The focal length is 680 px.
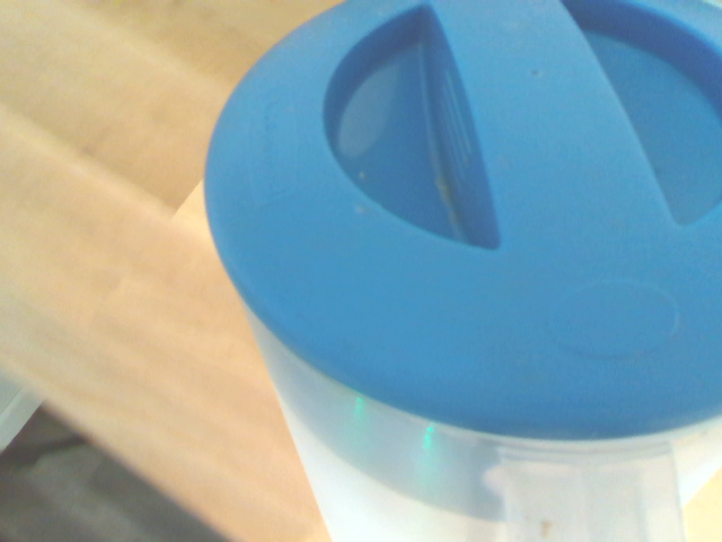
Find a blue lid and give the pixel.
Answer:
(474, 226)

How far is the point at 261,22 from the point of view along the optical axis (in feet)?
1.644
